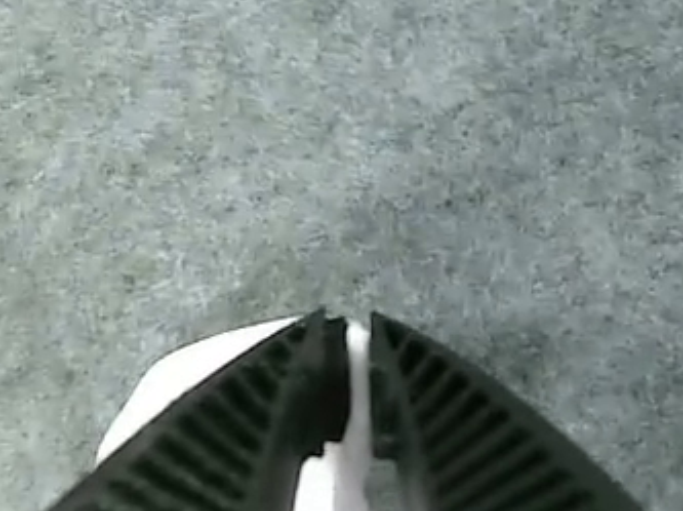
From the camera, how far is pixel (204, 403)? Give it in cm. The camera is 11.2 centimeters from pixel (204, 403).
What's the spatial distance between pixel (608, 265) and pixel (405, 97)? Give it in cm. Estimated: 5.8 centimeters.
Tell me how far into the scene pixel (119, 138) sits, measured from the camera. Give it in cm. Around 22.3 centimeters.
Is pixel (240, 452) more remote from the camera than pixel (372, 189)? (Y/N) N
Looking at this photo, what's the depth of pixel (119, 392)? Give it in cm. Close to 21.2 centimeters.
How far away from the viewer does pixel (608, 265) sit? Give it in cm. About 18.6 centimeters.
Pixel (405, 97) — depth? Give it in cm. Estimated at 20.5 centimeters.
